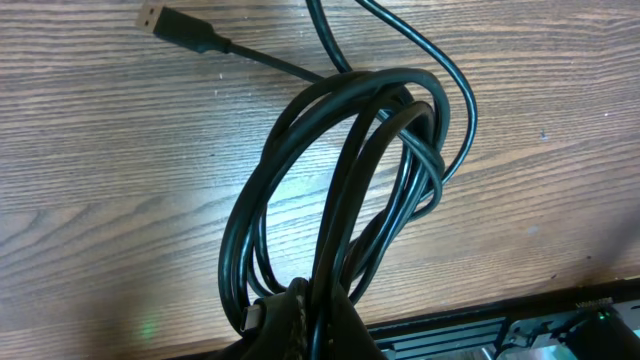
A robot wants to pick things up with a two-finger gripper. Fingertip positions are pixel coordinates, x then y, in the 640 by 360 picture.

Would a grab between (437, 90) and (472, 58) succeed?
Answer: Yes

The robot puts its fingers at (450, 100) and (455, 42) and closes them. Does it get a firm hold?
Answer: No

